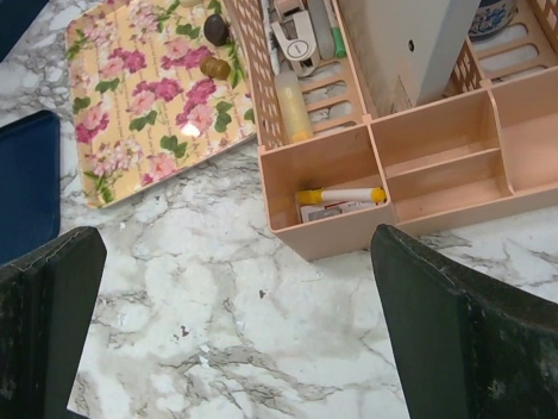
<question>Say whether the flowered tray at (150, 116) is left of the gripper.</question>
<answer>Yep.</answer>
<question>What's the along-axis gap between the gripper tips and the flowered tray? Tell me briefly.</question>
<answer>About 30.5cm along the axis.</answer>
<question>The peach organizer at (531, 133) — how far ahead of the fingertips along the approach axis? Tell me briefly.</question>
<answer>About 16.5cm, forward only.</answer>
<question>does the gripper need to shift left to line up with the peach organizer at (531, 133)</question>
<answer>Nope.</answer>
